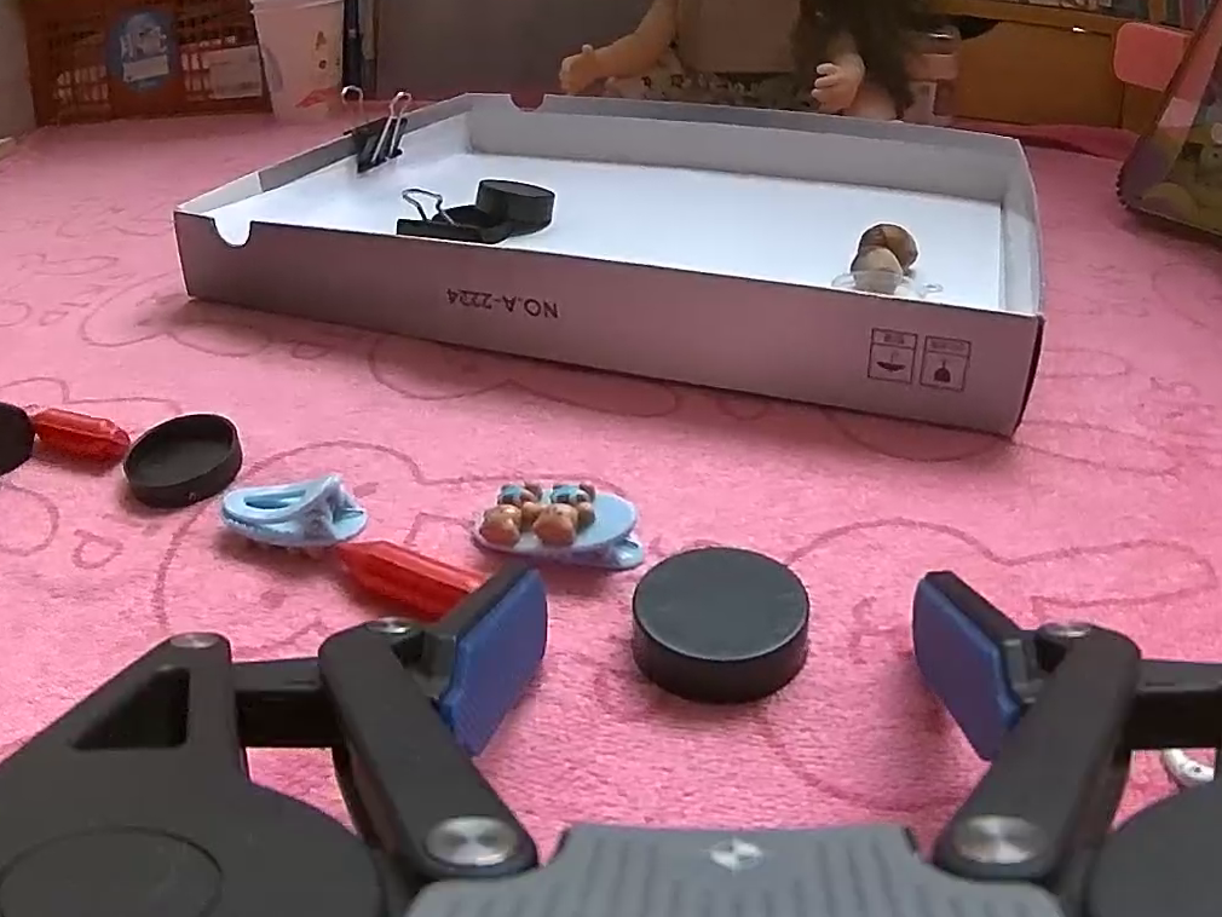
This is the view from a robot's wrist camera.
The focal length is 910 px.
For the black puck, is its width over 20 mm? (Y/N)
Y.
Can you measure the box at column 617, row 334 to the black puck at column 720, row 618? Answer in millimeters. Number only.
114
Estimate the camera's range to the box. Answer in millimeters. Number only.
255
